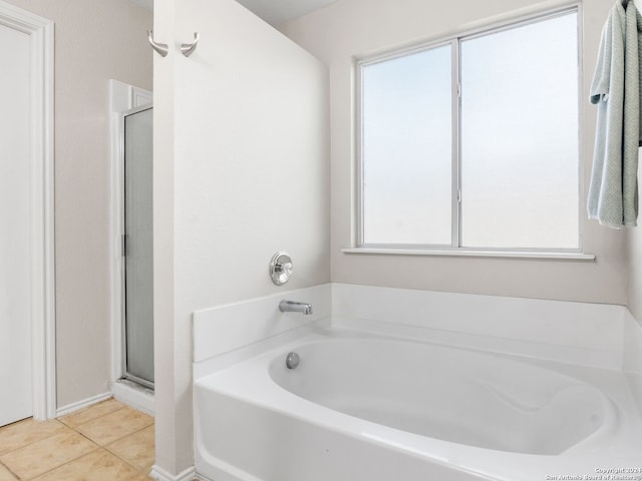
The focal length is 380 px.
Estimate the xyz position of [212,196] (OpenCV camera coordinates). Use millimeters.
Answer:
(-463, -186, 1608)

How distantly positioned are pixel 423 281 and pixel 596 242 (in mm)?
812

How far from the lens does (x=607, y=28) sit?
1108mm

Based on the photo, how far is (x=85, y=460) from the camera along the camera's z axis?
166cm

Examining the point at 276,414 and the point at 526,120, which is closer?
the point at 276,414

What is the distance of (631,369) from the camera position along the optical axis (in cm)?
143

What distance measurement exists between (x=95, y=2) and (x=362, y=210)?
78.4 inches

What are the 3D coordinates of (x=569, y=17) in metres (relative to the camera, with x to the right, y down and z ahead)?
(1.17, -1.05, 1.79)

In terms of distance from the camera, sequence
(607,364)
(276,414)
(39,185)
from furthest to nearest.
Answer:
(39,185), (607,364), (276,414)

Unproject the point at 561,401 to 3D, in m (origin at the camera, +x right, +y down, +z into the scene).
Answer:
(0.96, 0.65, 1.51)

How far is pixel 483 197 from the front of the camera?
203cm

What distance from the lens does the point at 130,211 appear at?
7.57 ft

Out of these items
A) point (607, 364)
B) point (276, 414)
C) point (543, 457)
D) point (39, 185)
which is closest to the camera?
point (543, 457)

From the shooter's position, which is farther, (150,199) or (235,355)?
(150,199)

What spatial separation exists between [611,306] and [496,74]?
1.25 m

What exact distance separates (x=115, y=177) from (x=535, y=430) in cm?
252

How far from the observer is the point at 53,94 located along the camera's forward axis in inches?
79.6

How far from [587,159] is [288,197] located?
1432 millimetres

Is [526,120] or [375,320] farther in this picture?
[375,320]

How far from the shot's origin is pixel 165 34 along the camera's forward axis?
1.46 meters

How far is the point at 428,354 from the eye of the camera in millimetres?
1911

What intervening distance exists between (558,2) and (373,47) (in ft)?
3.06

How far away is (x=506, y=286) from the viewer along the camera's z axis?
1.88 m
